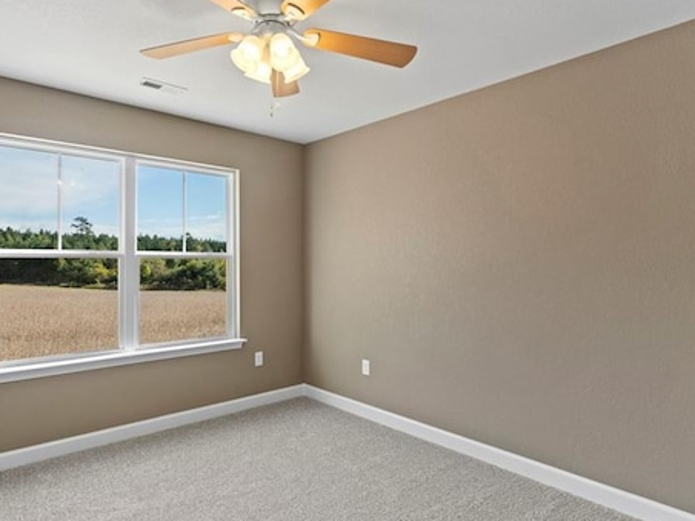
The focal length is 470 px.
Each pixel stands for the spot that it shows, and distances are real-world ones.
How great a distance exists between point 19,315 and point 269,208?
214 cm

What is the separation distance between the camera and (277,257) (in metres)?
4.27

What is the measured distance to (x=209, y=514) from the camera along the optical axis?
2324 millimetres

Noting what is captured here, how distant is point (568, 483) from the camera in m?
2.71

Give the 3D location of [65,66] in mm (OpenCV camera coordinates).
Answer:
(-1663, -1139, 2629)

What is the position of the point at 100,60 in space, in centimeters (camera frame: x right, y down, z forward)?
(-141, -114, 256)

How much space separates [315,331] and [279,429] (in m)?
1.07

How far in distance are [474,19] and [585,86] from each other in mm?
833

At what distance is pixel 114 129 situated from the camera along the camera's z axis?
3.25 meters

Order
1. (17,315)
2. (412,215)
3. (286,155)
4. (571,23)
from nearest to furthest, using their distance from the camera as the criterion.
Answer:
(571,23) < (17,315) < (412,215) < (286,155)

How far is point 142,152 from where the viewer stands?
3388 mm

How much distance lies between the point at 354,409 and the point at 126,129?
286cm

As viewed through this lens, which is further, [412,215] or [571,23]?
[412,215]

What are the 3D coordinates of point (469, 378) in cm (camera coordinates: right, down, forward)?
(82, 81, 323)

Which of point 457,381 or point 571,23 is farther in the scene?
point 457,381

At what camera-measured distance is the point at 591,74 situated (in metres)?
2.66

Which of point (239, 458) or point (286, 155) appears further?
point (286, 155)

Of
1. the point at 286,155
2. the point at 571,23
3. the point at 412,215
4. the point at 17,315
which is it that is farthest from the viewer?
the point at 286,155

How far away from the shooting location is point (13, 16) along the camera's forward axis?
207cm

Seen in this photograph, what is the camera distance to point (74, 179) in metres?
3.15

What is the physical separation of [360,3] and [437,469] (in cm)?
264

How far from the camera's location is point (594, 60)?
8.68 feet

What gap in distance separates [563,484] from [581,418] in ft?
1.31
